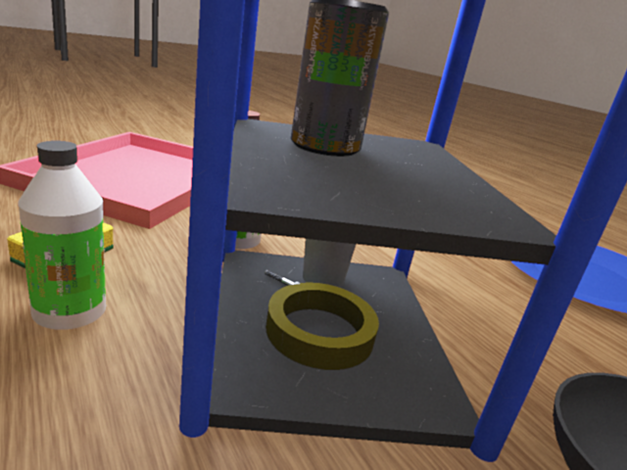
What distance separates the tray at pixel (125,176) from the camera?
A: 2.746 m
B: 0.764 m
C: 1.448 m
B

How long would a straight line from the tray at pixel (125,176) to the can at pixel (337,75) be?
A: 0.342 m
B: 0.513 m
B

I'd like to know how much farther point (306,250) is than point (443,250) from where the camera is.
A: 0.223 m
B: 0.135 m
A

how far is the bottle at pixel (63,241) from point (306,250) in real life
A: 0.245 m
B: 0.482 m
A

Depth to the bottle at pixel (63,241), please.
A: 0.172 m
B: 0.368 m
B

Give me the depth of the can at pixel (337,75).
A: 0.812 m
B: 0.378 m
B

